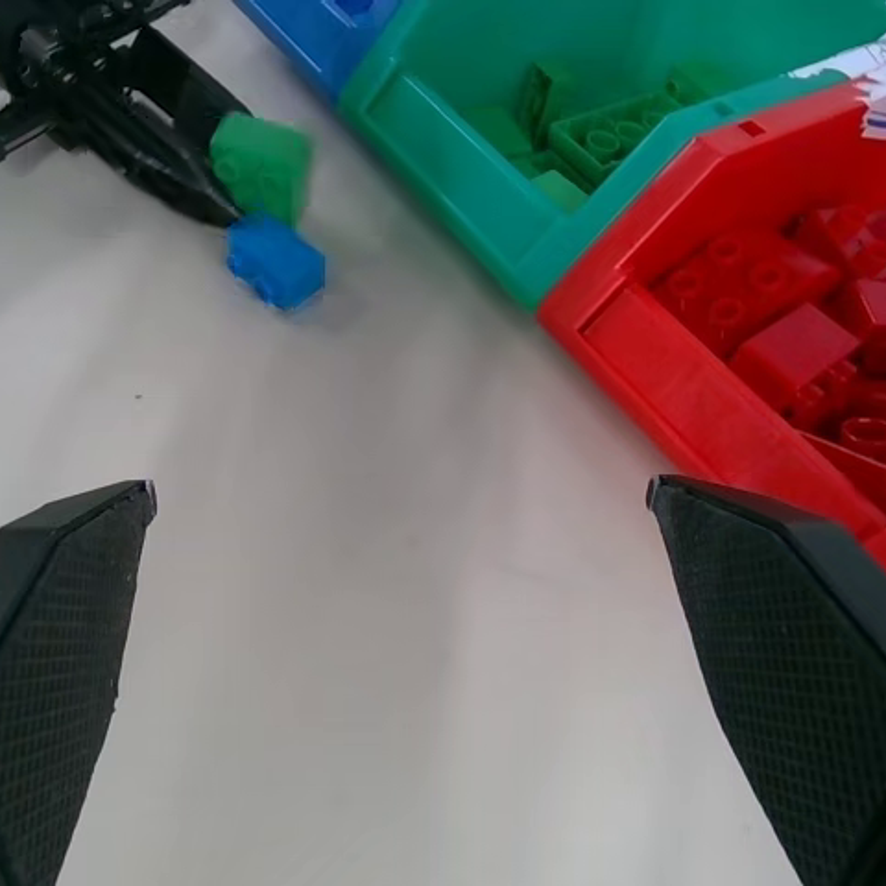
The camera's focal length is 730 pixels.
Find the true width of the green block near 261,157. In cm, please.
Maybe 3.5 cm.
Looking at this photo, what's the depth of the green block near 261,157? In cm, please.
Roughly 24.7 cm from the viewpoint.
